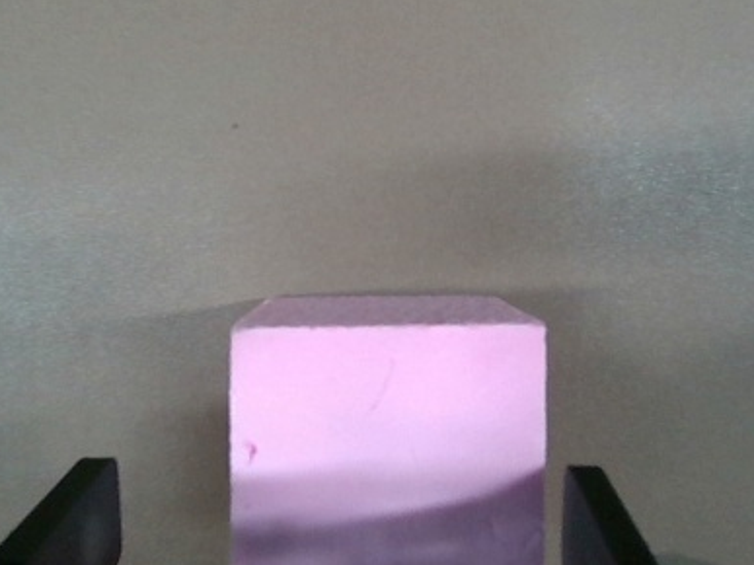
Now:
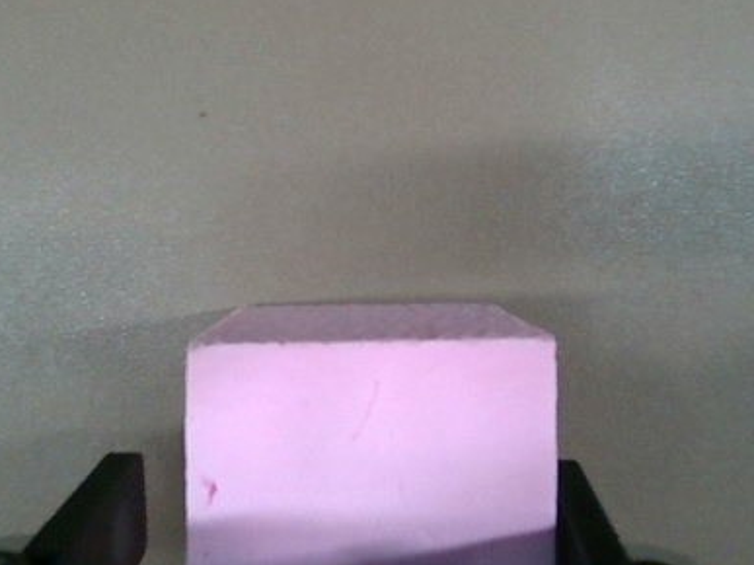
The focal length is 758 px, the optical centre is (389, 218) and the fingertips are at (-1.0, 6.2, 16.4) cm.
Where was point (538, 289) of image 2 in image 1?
[535, 283]
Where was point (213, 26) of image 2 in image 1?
[240, 43]
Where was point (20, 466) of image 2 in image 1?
[72, 438]
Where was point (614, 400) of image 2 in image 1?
[603, 383]
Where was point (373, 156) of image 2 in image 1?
[387, 163]
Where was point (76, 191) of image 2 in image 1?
[123, 195]
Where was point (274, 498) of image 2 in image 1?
[305, 458]
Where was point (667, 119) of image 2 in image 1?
[652, 130]
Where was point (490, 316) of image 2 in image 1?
[490, 306]
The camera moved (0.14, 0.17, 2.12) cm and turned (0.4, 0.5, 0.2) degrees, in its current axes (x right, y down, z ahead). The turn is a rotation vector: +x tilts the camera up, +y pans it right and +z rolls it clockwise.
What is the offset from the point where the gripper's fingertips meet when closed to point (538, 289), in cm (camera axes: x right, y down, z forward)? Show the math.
Match in image 1: (535, 283)
Lens distortion: small
With the camera's turn undone = (535, 283) rotated by (-0.4, -0.5, -0.2) degrees = (528, 288)
Shift in x = 528 - 538 = -10 px
Pixels from centre = 528 - 389 = 139 px
Depth = (focal length · move right - pixels from centre · move ahead) / shift = (758 · 0.14 - 139 · 2.12) / (-10) = (106.12 - 294.68) / (-10) = -188.56 / (-10) = 18.9 cm
Right of the camera = (x - centre x) · depth / focal length = (538 - 389) · 18.9 / 758 = 3.7 cm
Down from the camera = (y - centre y) · depth / focal length = (289 - 218) · 18.9 / 758 = 1.8 cm
Offset = (right, down, depth) - fingertips = (3.7, 1.8, 18.9) - (-1.0, 6.2, 16.4) = (4.7, -4.4, 2.5) cm
Is that point where the fingertips would close? no
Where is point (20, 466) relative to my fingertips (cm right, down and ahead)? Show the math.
Match in image 1: (72, 438)
Lens distortion: small
With the camera's turn undone = (72, 438) rotated by (-0.4, -0.5, -0.2) degrees = (64, 446)
Shift in x = 64 - 20 = 44 px
Pixels from centre = 64 - 389 = -325 px
Depth = (focal length · move right - pixels from centre · move ahead) / shift = (758 · 0.14 - (-325) · 2.12) / 44 = (106.12 - (-689)) / 44 = 795.12 / 44 = 18.1 cm
Right of the camera = (x - centre x) · depth / focal length = (20 - 389) · 18.1 / 758 = -8.8 cm
Down from the camera = (y - centre y) · depth / focal length = (466 - 218) · 18.1 / 758 = 5.9 cm
Offset = (right, down, depth) - fingertips = (-8.8, 5.9, 18.1) - (-1.0, 6.2, 16.4) = (-7.8, -0.3, 1.7) cm
Is that point where the fingertips would close? no
